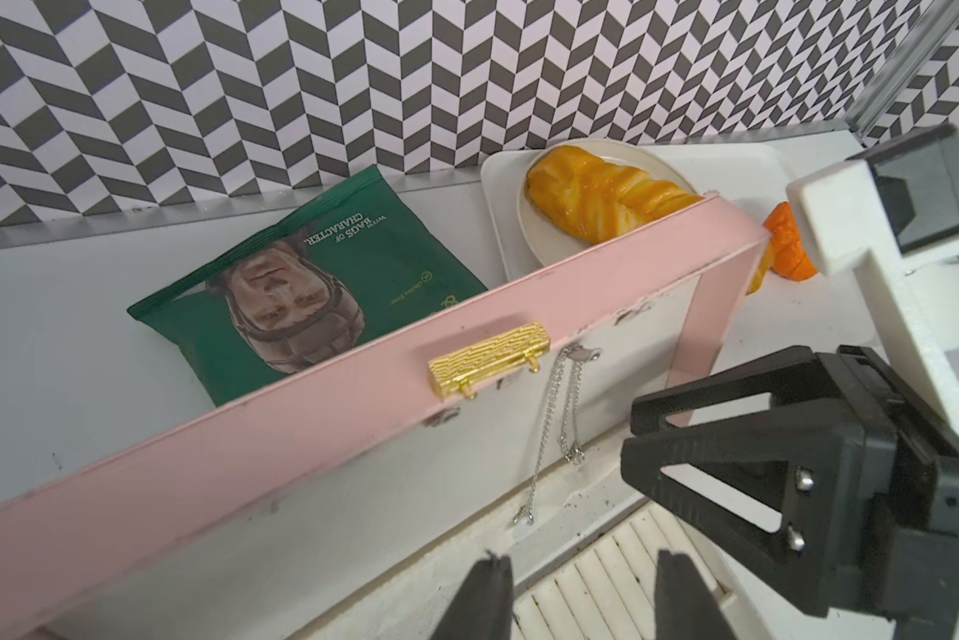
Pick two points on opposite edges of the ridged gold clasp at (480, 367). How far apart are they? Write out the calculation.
Real size: about 3.5 cm
Opposite edges: (432, 386), (550, 341)
Size in the image = sqrt((550 - 432)^2 + (386 - 341)^2) = 126 px
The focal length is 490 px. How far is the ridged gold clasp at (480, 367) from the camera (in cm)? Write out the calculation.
Distance from the camera = focal length * real size / size in the image = 490 * 3.5 / 126 = 13.6 cm
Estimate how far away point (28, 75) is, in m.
0.308
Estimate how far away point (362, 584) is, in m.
0.205
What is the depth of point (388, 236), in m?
0.424
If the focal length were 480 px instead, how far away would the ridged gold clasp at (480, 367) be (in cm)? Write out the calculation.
Distance from the camera = focal length * real size / size in the image = 480 * 3.5 / 126 = 13.3 cm
